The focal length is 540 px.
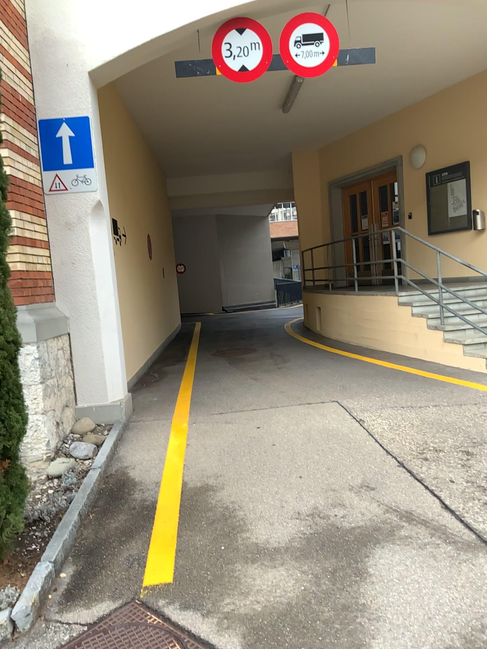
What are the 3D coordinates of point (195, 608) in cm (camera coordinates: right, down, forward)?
(-22, 136, 251)

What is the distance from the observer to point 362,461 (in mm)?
4008

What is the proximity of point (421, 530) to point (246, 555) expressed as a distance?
3.21 ft

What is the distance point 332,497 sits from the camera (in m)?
3.50

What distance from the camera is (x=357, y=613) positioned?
2.38 m

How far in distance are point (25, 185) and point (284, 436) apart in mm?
3053

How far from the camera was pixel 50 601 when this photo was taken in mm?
2680

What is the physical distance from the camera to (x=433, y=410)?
16.2 feet

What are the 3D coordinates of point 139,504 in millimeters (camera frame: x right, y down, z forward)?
(-693, 1261, 3635)

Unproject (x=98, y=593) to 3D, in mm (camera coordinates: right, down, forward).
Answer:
(-720, 1384, 2707)

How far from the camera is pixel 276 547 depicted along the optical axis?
2.97m

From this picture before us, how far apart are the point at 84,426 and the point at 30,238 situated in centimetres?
175

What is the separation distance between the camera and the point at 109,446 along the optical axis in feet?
15.1

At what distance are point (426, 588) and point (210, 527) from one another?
1290mm

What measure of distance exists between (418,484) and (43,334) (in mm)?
3304

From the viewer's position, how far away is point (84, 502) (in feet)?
11.9

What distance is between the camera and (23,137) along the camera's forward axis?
4.38m
